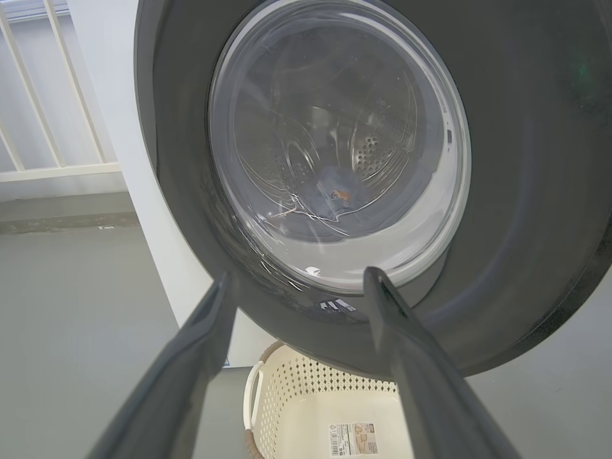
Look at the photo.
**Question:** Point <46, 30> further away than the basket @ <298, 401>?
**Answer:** yes

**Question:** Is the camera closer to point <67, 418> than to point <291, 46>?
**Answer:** no

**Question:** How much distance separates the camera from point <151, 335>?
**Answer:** The distance from the camera to point <151, 335> is 733 millimetres.

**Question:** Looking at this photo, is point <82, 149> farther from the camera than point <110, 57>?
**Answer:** yes

